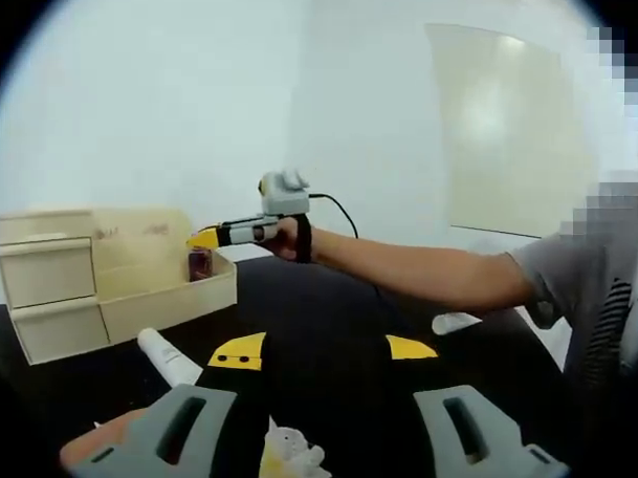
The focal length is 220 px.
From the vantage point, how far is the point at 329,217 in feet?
2.214

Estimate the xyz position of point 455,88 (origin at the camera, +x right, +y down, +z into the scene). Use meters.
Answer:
(0.397, -0.437, 0.441)

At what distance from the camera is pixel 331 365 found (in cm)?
20.0

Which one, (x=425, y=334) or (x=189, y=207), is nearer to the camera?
(x=425, y=334)

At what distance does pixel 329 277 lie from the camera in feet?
1.729

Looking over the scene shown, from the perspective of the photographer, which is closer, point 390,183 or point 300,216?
point 300,216

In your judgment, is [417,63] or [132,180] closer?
[132,180]

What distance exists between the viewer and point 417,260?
0.271 m

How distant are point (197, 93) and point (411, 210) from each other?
62.8 cm

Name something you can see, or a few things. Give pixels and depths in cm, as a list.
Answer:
- black worktop (326, 310): 33.6 cm

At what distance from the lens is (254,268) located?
54.6 centimetres

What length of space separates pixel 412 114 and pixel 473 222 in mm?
344

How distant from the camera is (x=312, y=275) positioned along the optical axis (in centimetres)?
53.3

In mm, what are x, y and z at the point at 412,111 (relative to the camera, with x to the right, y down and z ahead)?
(268, -365, 519)

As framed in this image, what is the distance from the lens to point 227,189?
539 millimetres

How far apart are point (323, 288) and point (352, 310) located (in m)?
0.110

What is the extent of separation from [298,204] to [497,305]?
314mm

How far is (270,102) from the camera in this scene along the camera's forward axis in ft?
2.020
